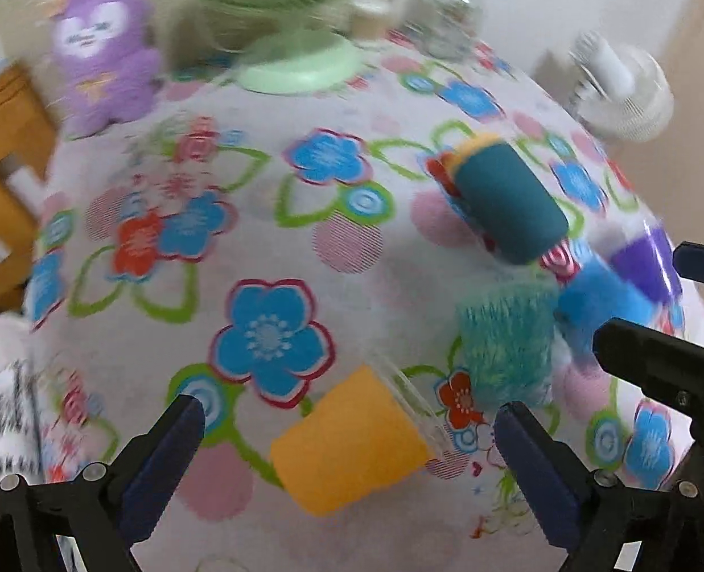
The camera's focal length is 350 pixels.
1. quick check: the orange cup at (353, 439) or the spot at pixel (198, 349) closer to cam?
the orange cup at (353, 439)
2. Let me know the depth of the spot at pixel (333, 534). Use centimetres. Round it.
18 centimetres
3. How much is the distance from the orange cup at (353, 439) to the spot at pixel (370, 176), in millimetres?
233 millimetres
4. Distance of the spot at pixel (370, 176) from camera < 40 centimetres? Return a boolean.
true
